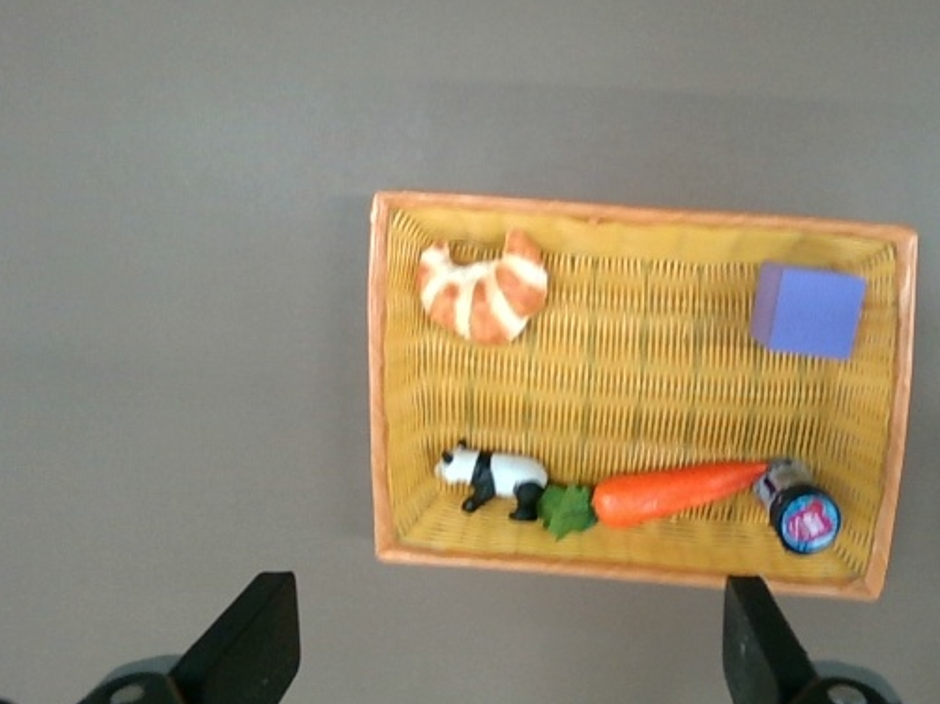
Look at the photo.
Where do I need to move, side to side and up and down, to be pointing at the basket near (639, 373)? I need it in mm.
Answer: 78 mm to the right, 1 mm up
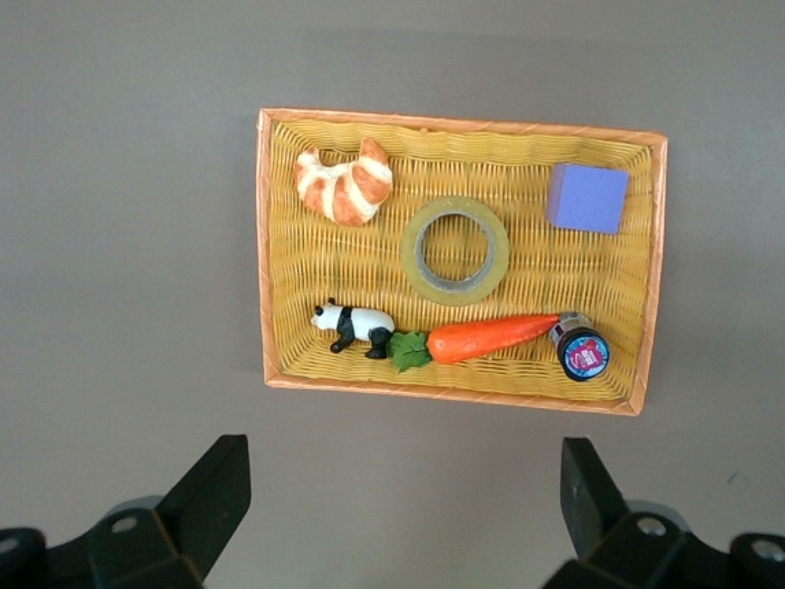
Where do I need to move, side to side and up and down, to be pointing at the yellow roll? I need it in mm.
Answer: 23 mm to the right, 3 mm up
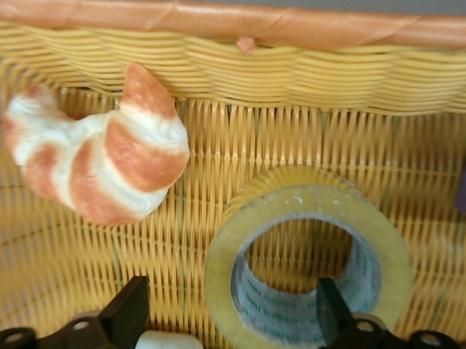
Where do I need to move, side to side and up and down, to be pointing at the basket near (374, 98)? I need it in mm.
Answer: 77 mm to the right, 108 mm up
